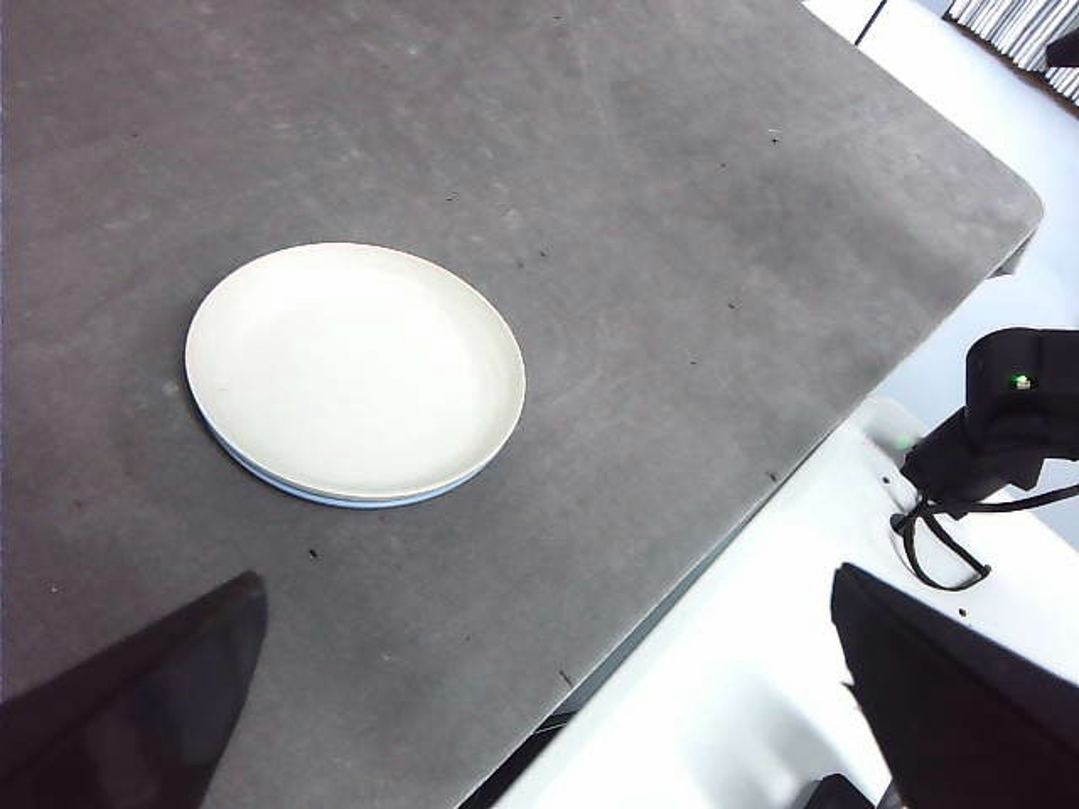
Range to the small green light at [1020, 383]? Use a full sentence.

The z-distance from the camera to the small green light at [1020, 383] is 0.489 m.

What's the minimum gripper opening that fits around the white plate at [353, 369]? Tell me briefly.

The width of the white plate at [353, 369] is 0.209 m.

Not the pixel distance, the real one: how far is the white plate at [353, 369] from the small green light at [1020, 383]? Use a full sentence.

Between the white plate at [353, 369] and the small green light at [1020, 383], the distance is 0.428 m.

Depth to the white plate at [353, 369], please. Use a full sentence.

The white plate at [353, 369] lies at roughly 0.500 m from the camera.

